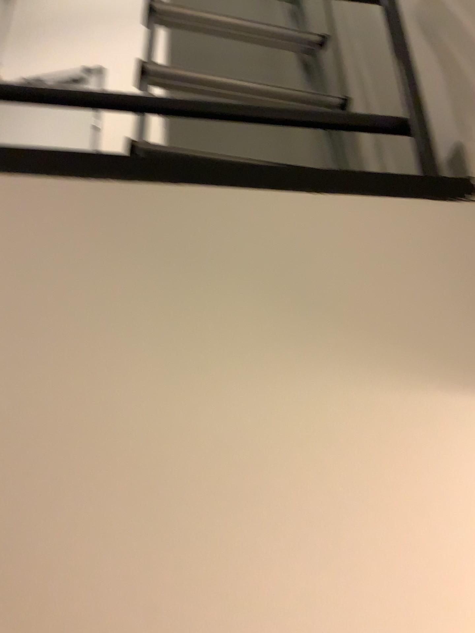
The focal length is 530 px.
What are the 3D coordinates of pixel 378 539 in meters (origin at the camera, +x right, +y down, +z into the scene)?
(0.17, 0.27, 0.62)

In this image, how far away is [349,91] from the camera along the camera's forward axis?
4.58 feet

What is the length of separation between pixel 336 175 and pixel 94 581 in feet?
2.20

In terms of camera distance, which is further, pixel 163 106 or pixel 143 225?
pixel 163 106

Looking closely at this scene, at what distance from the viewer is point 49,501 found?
578mm

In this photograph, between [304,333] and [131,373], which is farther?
[304,333]

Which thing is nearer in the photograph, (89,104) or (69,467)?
(69,467)

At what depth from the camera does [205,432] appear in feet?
2.09

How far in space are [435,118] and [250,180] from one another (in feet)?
1.37

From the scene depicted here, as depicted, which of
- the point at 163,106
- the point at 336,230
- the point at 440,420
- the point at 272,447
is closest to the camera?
the point at 272,447

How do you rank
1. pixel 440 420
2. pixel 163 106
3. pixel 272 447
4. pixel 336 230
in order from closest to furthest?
pixel 272 447, pixel 440 420, pixel 336 230, pixel 163 106

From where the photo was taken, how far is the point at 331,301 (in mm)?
745

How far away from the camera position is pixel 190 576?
0.57m

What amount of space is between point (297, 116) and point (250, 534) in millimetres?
702

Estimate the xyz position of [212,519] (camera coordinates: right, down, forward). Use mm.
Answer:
(-27, 238, 600)

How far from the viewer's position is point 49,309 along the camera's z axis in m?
0.67

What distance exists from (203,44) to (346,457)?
4.84 ft

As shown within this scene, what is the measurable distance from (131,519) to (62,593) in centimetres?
10

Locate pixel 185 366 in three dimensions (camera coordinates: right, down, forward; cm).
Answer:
(-6, 7, 67)

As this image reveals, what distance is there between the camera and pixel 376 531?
620 mm

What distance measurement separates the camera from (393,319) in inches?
29.6

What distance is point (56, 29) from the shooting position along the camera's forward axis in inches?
147

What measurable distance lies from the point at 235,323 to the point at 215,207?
0.61 feet
